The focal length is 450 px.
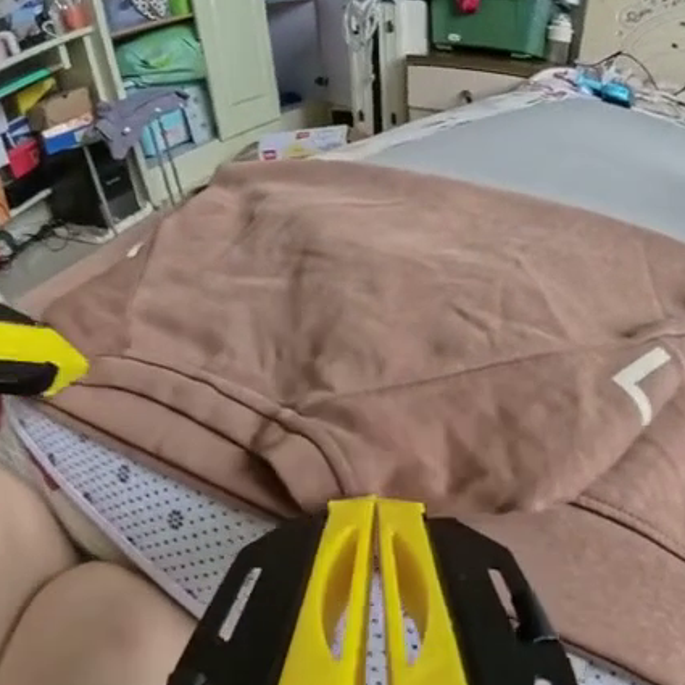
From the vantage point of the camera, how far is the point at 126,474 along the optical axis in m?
0.240

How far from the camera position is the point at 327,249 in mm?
387

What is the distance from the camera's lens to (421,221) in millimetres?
442

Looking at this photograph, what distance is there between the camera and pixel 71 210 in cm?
219.1

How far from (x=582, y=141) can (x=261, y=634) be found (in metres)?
1.000

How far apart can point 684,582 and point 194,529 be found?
250mm

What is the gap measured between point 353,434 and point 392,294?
12.9 cm

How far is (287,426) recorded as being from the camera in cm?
23.5

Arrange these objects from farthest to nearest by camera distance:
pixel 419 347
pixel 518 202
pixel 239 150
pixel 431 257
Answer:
pixel 239 150, pixel 518 202, pixel 431 257, pixel 419 347

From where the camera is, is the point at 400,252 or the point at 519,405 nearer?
the point at 519,405

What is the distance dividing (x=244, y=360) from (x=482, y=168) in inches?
19.37

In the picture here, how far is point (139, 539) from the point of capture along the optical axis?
20.8 centimetres

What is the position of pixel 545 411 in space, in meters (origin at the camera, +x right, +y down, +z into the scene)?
(0.104, 0.031, 0.218)

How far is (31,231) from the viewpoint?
2311 mm

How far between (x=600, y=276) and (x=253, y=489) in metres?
0.328

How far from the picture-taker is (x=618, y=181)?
619 millimetres

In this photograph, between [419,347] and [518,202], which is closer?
[419,347]

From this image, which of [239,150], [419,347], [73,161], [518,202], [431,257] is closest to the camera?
[419,347]

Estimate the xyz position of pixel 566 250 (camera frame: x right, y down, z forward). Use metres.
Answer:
(0.203, -0.097, 0.403)

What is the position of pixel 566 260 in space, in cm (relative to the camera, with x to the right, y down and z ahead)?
(19.5, -8.5, 38.6)

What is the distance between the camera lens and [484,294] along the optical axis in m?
0.333

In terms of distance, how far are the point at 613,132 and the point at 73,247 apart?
2.305 meters

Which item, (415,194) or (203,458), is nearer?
(203,458)
